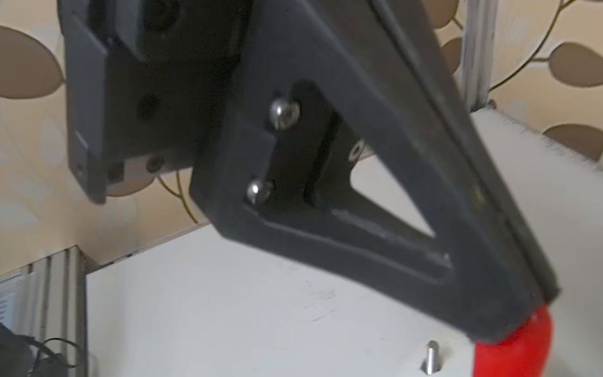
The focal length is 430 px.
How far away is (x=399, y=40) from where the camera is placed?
0.10 m

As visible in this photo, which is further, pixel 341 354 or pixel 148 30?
pixel 341 354

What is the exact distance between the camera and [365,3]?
9.9cm

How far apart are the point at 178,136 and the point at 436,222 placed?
0.07 metres

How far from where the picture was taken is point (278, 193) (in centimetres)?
11.2

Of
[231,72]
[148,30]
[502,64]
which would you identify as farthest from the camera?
[502,64]

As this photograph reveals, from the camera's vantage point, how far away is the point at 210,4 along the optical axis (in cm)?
9.4

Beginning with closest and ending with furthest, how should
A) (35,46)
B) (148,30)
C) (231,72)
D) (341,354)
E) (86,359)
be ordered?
(148,30)
(231,72)
(341,354)
(86,359)
(35,46)

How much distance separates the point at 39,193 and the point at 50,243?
0.08 meters

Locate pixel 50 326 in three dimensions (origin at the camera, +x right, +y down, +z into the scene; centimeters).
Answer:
(-33.8, 17.2, 53.5)

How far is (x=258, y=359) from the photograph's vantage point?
17.89 inches

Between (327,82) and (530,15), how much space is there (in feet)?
2.27

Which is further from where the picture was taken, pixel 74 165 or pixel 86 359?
pixel 86 359

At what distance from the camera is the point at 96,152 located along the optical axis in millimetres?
106

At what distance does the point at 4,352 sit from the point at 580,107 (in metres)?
0.73

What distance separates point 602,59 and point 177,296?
0.59 m

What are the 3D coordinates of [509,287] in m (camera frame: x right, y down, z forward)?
(0.037, 0.017, 0.081)

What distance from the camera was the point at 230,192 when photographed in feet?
0.36

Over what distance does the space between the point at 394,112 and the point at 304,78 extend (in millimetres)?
20

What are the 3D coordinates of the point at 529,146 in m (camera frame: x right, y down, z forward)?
(0.318, -0.050, 0.661)

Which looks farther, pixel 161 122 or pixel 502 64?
pixel 502 64

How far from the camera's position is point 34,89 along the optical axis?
560mm

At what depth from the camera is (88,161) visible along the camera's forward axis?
0.359ft
